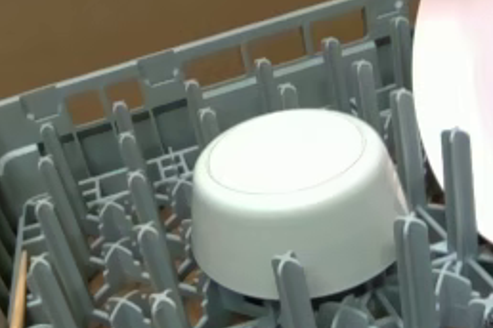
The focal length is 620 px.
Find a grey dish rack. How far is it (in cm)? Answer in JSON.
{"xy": [67, 193], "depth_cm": 46.3}
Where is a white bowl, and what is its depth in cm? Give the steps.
Pixel: (297, 185)
Edge pixels: (193, 204), (406, 204)
Apparent size = 406 − 193 = 213 px
Real size ≈ 10.1 cm
Distance = focal length × real size / apparent size = 620 × 10.1 / 213 = 29.4 cm
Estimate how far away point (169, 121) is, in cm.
49.8
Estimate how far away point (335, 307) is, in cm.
29.6
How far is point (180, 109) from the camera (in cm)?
49.5
